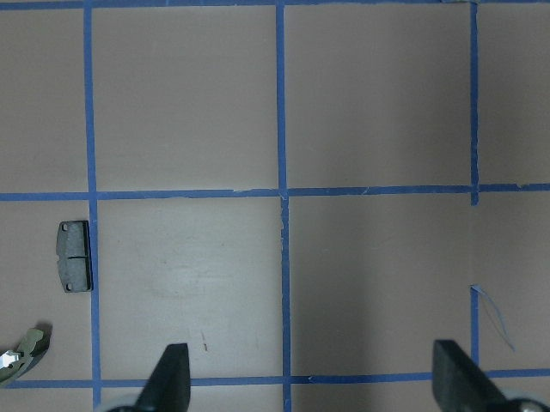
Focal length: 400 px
Prompt: I'd like the distance from the camera to point <376, 179>.
Response: roughly 50.5 centimeters

Prompt: distance from camera to point <76, 147>?
Response: roughly 50.0 centimeters

Prompt: I want to know how far point <176, 367> is from the camera.
Response: roughly 13.0 centimeters

Prompt: Length of the straight line joining point <76, 147> and point <376, 179>?
Response: roughly 38.0 centimeters

Prompt: From the camera, how far is point <493, 92>?
Response: roughly 50.4 centimeters

Prompt: How far off is point <227, 239> from whoever took this picture?
Response: roughly 50.4 centimeters

Prompt: What's the depth to point <91, 196>?
Response: roughly 50.1 centimeters

